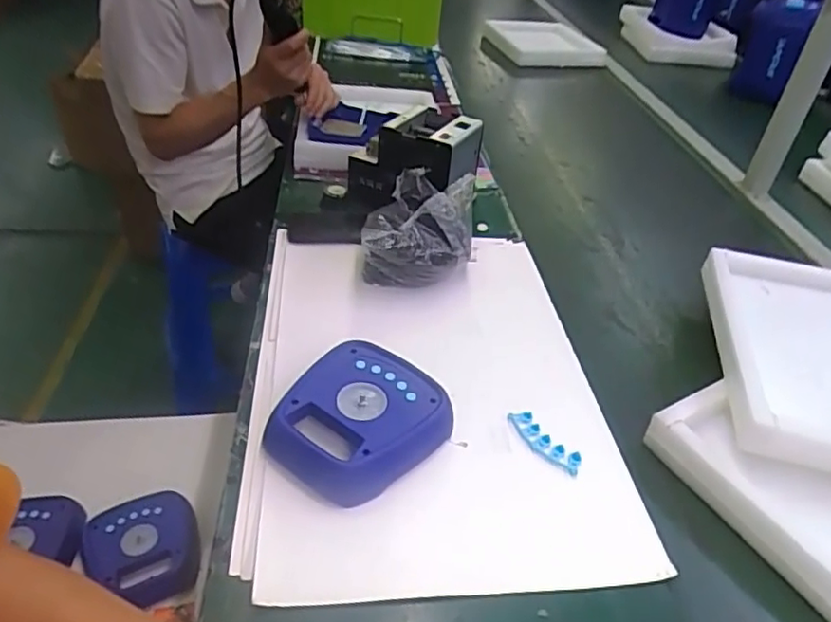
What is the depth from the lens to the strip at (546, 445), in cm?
66.6
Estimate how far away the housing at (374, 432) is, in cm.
63.7
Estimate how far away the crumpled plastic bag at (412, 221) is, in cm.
87.4
